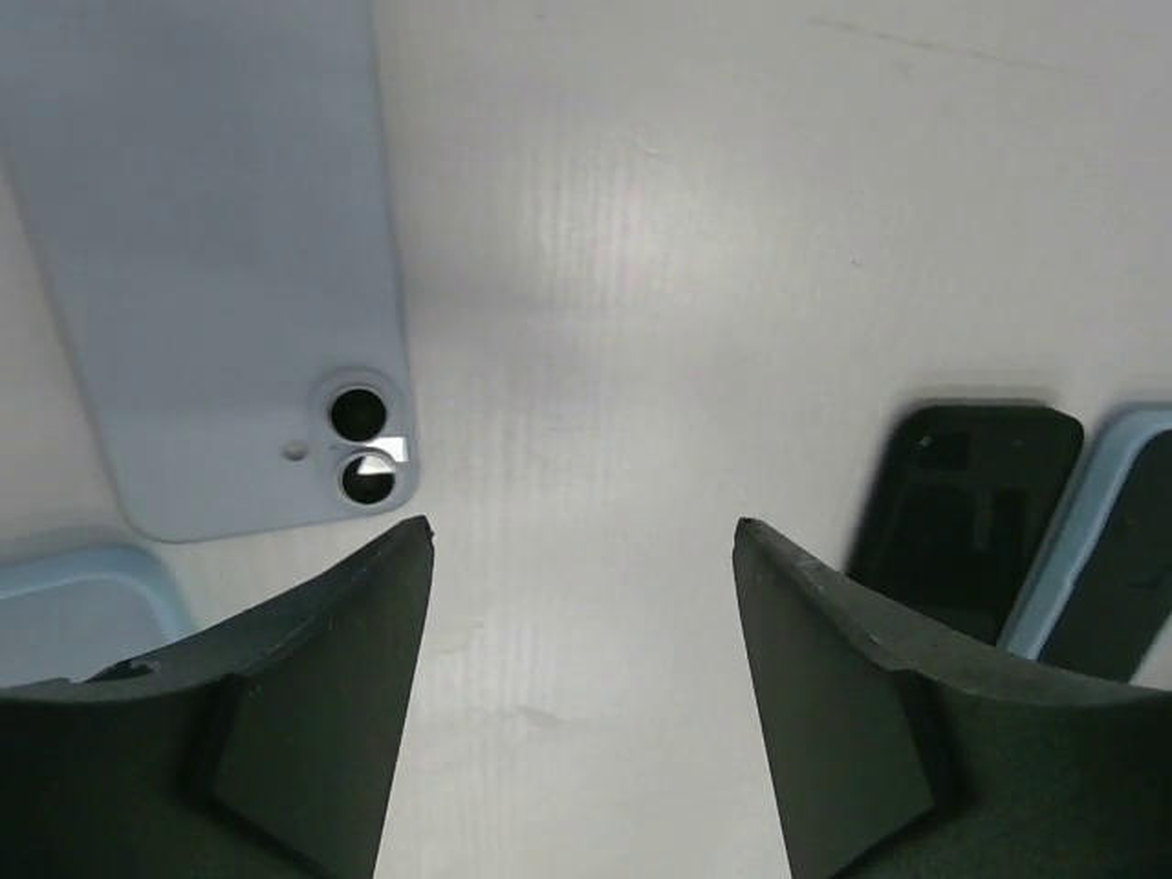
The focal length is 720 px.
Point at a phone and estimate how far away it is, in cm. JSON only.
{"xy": [193, 151], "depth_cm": 14.6}
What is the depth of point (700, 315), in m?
0.199
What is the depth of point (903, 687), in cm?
7.0
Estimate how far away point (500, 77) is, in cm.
15.9
